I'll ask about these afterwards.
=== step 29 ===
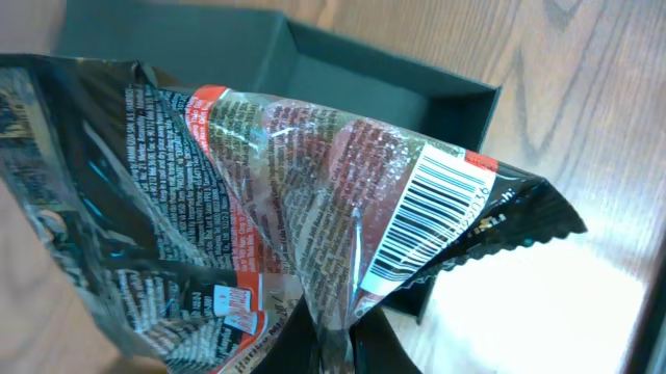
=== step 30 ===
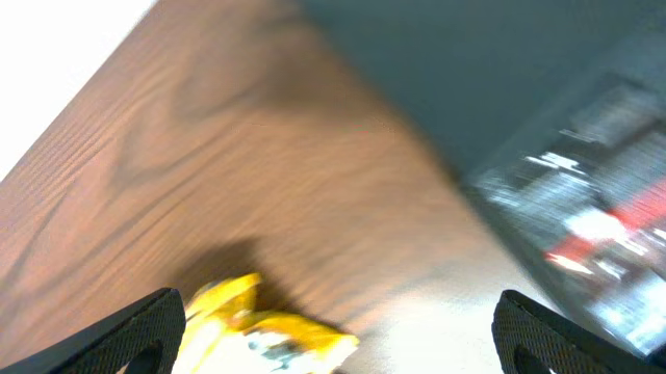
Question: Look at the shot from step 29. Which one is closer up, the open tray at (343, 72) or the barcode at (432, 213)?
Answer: It's the barcode.

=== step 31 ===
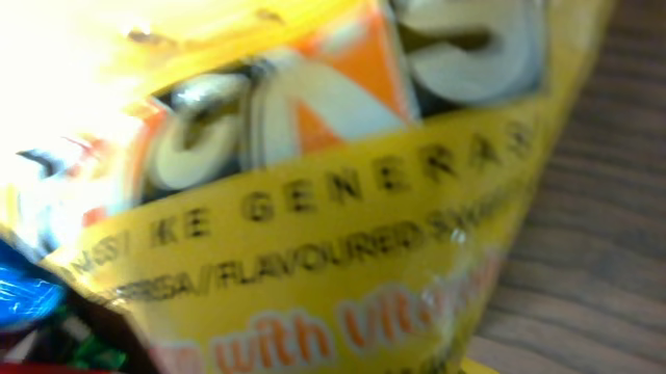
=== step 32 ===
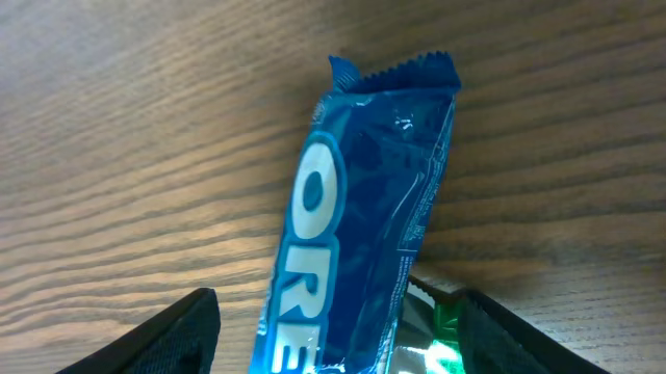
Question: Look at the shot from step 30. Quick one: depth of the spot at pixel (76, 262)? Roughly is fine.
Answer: Roughly 333mm from the viewpoint.

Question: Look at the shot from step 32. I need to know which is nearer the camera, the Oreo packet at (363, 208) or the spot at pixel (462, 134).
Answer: The Oreo packet at (363, 208).

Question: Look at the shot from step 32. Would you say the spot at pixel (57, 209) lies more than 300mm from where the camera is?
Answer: no

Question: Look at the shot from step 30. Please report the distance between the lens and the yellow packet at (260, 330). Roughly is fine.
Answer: About 246mm.

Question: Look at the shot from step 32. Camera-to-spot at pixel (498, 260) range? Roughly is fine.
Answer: Roughly 124mm.

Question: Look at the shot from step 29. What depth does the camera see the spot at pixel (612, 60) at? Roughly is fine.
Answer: 337mm, roughly.

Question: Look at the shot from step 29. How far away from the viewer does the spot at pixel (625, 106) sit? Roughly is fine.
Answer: I'd say 338mm.

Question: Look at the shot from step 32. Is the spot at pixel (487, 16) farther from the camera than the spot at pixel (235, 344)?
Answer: no

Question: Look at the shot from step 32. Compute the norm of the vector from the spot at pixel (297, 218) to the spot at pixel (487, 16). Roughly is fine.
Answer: roughly 102mm

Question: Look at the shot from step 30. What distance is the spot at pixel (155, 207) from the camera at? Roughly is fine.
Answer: The spot at pixel (155, 207) sits about 314mm away.

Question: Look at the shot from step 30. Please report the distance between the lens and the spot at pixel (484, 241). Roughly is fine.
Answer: About 254mm.

